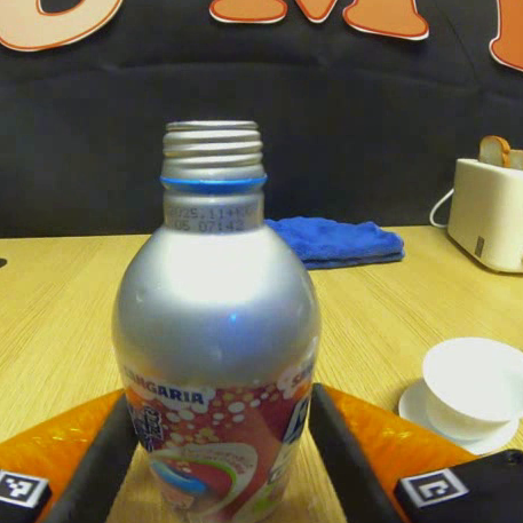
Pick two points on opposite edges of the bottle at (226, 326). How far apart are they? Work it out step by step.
Actual size: about 6.1 cm
Edge pixels: (112, 326), (319, 326)
Apparent size = 319 - 112 = 207 px
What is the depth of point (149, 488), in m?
0.175
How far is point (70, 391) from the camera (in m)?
0.271
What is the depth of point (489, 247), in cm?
48.5
